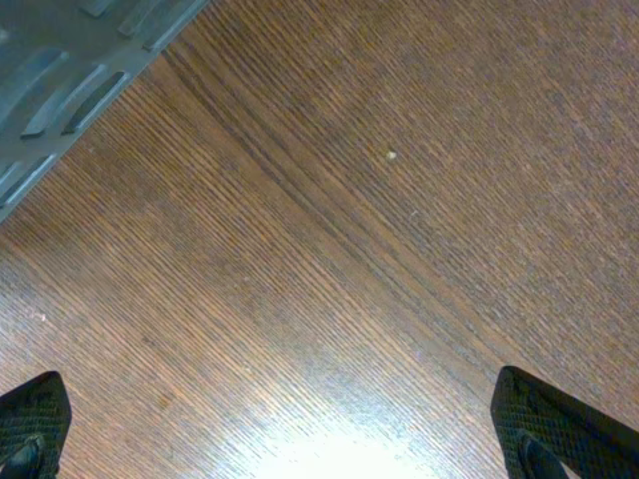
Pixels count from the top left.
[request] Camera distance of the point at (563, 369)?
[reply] Approximately 210 millimetres.
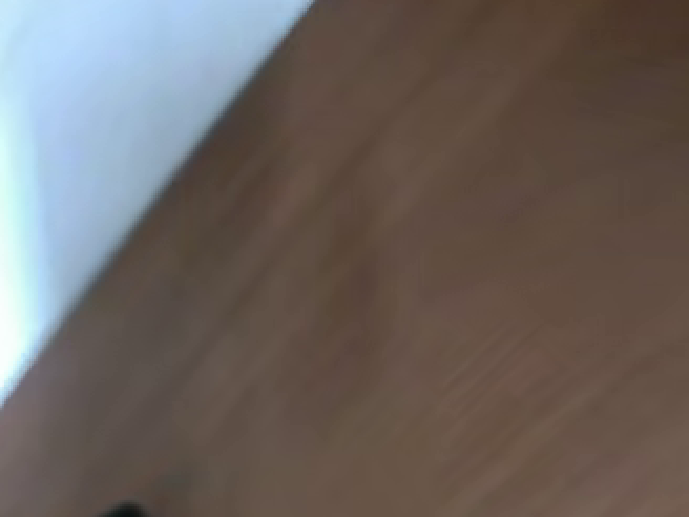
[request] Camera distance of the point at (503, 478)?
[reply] Approximately 325 millimetres.
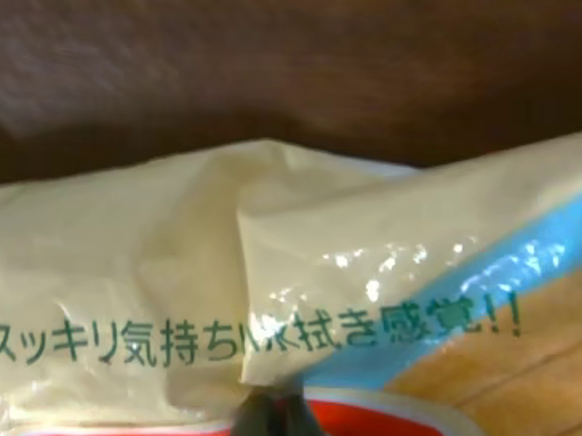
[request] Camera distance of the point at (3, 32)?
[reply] Approximately 107 millimetres.
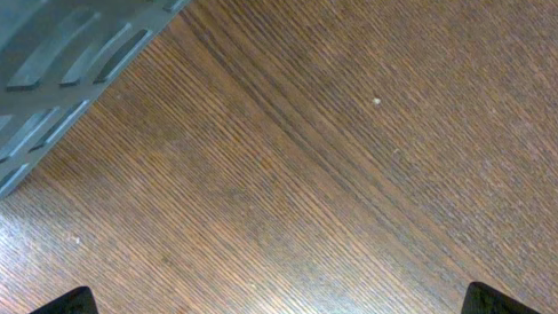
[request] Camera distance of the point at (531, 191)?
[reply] Approximately 188 millimetres.
